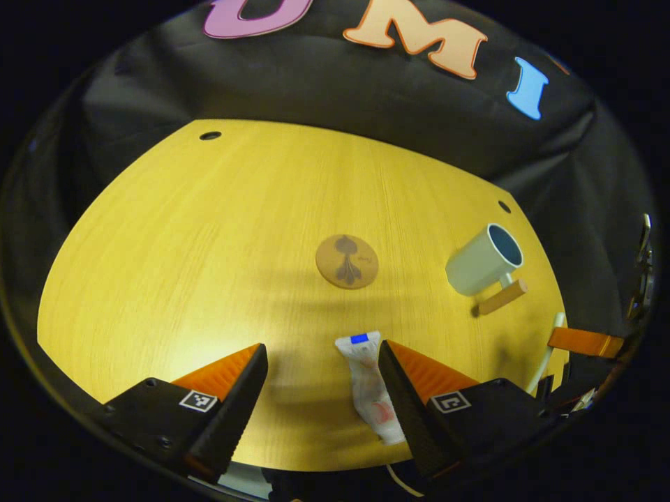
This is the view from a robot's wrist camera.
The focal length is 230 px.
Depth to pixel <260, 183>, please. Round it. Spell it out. thirty-seven centimetres
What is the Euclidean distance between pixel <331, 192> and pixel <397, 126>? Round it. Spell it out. thirty-five centimetres
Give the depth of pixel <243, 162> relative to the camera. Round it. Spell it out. thirty-nine centimetres
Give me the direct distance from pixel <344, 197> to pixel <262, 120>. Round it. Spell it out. forty-one centimetres
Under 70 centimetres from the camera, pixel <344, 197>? yes
